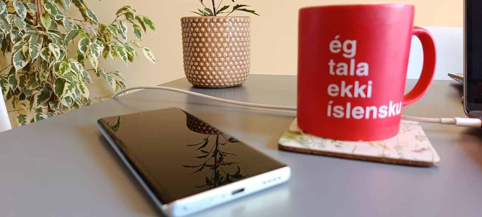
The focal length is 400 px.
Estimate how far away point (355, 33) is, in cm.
27.1
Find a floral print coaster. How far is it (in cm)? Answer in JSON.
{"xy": [372, 150], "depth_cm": 27.6}
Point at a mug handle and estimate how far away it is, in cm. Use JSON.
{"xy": [425, 68], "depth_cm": 30.5}
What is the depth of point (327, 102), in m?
0.289
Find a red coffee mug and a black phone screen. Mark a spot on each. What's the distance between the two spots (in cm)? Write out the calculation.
Red coffee mug: pixel (358, 69), depth: about 27.7 cm
Black phone screen: pixel (182, 152), depth: about 27.7 cm
Difference across the image: about 13.6 cm
Depth difference = 27.7 - 27.7 = 0.0 cm
Distance = sqrt(difference across the image^2 + depth difference^2) = sqrt(13.6^2 + 0.0^2) = 13.6 cm
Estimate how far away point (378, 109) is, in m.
0.282
